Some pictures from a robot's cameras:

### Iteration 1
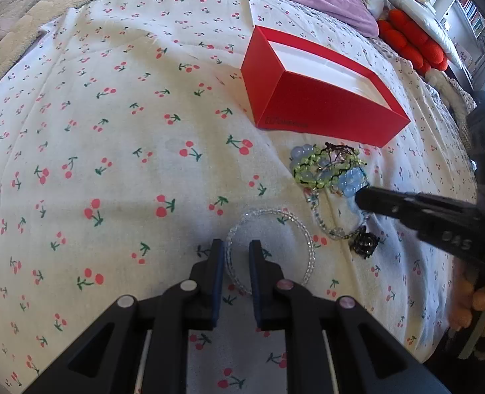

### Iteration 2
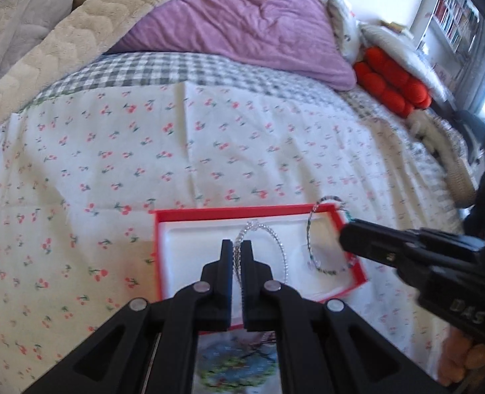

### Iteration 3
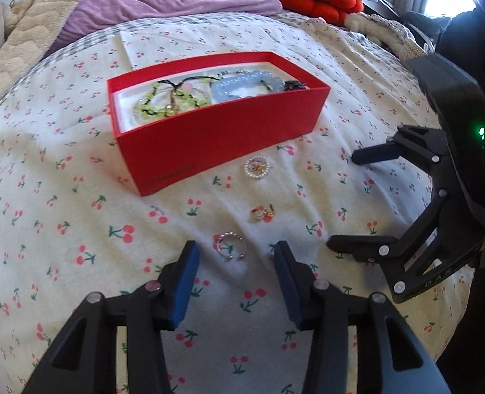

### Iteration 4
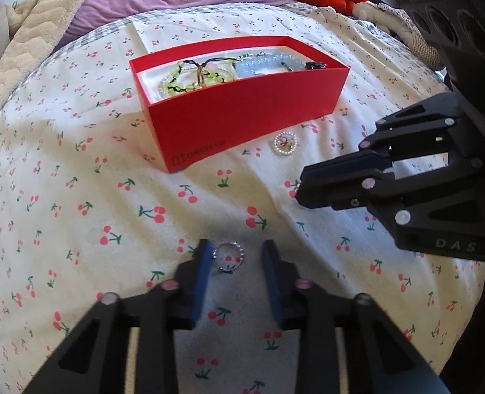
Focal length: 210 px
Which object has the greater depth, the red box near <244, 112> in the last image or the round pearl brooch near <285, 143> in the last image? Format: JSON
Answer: {"value": "round pearl brooch"}
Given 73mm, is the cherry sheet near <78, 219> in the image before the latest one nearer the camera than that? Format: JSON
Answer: {"value": false}
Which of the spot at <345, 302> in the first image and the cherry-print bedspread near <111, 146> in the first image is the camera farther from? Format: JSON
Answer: {"value": "cherry-print bedspread near <111, 146> in the first image"}
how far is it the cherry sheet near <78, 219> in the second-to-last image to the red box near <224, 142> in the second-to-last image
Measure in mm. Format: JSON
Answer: {"value_mm": 122}
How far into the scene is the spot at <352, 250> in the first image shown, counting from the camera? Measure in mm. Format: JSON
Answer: {"value_mm": 143}
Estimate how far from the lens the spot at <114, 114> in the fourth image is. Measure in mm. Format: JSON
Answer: {"value_mm": 161}
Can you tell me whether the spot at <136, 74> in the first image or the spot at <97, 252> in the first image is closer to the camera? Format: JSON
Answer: {"value": "spot at <97, 252> in the first image"}
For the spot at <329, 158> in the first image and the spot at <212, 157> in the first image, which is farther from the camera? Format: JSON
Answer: {"value": "spot at <329, 158> in the first image"}
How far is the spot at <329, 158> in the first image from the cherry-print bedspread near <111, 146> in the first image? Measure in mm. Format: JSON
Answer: {"value_mm": 170}
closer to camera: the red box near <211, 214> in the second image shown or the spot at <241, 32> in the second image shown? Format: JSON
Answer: {"value": "red box near <211, 214> in the second image shown"}
